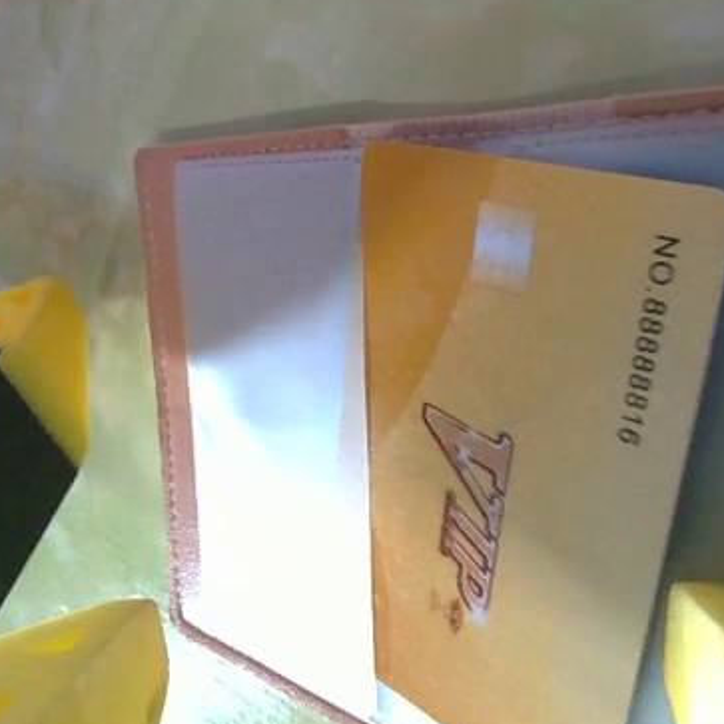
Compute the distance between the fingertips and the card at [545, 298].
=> ~4.4 centimeters.
